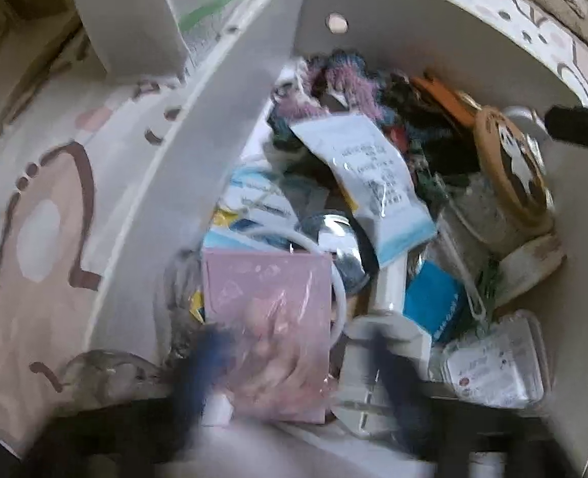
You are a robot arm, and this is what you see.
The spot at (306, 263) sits 14.7 centimeters from the camera.
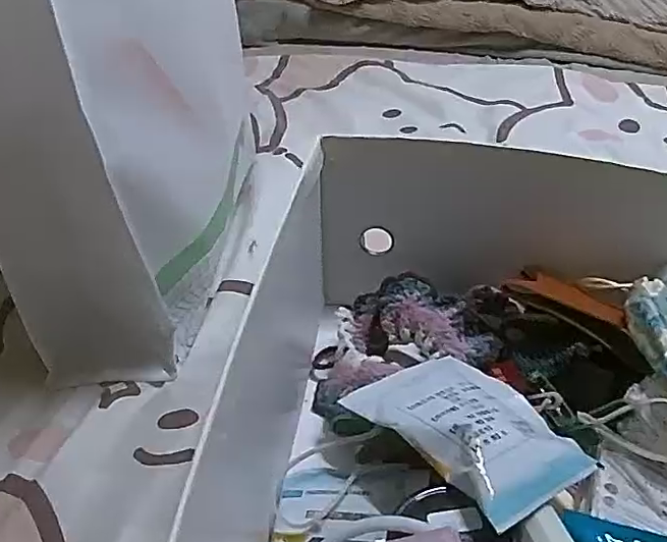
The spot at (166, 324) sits 33.1 centimeters from the camera.
